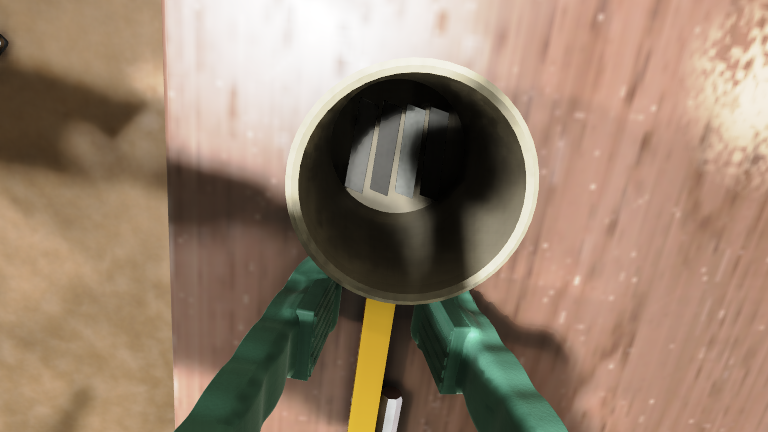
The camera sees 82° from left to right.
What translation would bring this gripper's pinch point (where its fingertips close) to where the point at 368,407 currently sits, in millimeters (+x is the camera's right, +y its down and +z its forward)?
(-4, 50, 16)

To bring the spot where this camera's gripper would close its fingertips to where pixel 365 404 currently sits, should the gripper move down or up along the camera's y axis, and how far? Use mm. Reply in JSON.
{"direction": "down", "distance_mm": 49}

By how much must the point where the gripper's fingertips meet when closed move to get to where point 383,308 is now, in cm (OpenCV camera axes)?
(0.2, 0.5, 0.2)

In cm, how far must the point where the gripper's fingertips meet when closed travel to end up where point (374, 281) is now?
6.0

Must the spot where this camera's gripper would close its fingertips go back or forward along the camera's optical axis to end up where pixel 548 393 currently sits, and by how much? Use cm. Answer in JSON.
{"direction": "forward", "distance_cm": 3.0}

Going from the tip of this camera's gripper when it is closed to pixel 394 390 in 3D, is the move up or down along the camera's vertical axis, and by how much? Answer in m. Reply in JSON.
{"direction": "down", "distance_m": 0.046}

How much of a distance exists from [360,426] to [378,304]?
0.197 ft

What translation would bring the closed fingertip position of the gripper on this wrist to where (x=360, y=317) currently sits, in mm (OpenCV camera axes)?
(-8, 12, 16)

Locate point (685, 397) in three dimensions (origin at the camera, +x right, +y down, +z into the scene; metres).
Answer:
(0.141, 0.085, 0.207)

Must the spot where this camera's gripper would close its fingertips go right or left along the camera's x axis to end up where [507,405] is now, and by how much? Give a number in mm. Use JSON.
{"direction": "right", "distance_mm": 33}

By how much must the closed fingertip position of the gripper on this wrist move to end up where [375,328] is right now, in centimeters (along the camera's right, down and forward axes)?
(-0.1, 1.4, 0.4)

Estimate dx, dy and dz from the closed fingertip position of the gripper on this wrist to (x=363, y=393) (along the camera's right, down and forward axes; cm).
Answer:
(-0.6, 4.4, 1.4)

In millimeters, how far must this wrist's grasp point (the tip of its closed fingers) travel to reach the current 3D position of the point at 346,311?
22

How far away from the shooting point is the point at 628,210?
17.8 centimetres

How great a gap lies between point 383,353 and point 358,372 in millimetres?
14

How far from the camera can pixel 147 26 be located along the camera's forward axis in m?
0.86

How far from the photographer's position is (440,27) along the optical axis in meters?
0.15

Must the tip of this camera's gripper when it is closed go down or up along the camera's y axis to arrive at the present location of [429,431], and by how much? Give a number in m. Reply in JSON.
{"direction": "down", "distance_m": 0.070}

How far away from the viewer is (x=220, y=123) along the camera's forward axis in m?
0.16
